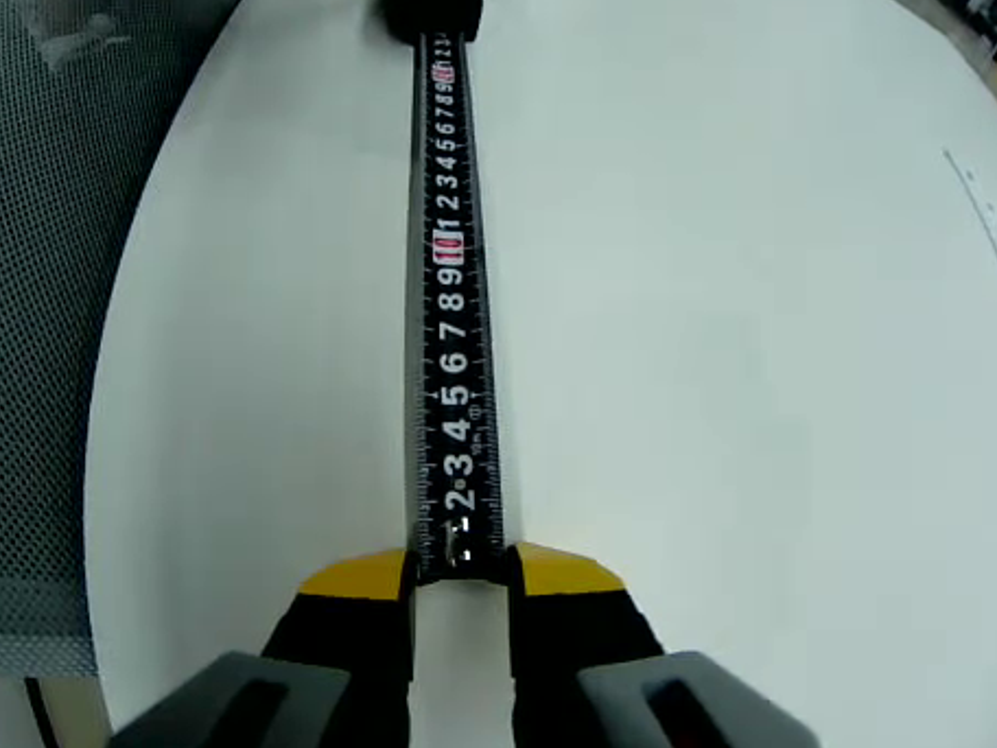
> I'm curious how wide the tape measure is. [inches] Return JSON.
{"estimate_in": 0.9}
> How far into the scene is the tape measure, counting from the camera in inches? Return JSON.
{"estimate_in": 4.5}
